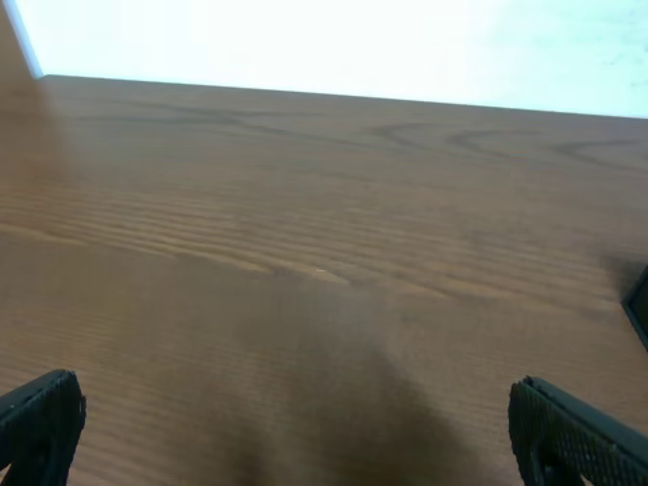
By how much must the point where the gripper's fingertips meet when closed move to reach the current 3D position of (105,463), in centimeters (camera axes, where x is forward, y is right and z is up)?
(12.9, -10.9, -8.4)

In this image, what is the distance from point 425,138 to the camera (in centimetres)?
50.8

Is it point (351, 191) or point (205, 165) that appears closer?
point (351, 191)

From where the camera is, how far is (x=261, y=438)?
0.24m

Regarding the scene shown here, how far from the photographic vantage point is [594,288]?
0.33 m

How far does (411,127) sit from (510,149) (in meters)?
0.11

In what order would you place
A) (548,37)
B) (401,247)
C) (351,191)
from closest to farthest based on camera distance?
1. (401,247)
2. (351,191)
3. (548,37)

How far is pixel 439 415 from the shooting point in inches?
9.98

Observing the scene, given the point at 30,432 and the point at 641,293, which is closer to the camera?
the point at 30,432

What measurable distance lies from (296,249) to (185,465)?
18.1cm

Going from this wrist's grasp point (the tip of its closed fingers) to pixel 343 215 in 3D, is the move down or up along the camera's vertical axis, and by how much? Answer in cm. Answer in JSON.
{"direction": "up", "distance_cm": 5.8}

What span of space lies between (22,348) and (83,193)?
0.18 meters

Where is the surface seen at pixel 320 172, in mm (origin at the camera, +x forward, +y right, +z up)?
(449, -4, 72)

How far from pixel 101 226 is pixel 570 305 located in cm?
37.9

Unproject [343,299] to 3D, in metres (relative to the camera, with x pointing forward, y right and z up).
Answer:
(0.319, 0.014, -0.040)

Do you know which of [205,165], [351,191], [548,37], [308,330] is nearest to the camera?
[308,330]

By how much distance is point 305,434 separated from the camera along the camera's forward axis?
242mm

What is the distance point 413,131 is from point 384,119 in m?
0.04

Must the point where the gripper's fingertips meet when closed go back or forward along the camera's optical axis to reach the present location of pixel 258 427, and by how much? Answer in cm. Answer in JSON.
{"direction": "forward", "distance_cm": 14.9}

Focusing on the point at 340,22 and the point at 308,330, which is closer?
the point at 308,330

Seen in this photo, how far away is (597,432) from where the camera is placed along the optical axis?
7.2 cm

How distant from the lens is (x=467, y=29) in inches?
20.60

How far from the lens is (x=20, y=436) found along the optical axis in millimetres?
73

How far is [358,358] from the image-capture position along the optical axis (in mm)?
281

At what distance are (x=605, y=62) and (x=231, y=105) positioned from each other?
450 millimetres

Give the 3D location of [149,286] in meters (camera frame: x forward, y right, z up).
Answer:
(0.322, -0.132, -0.033)

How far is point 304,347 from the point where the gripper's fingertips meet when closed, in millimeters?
194
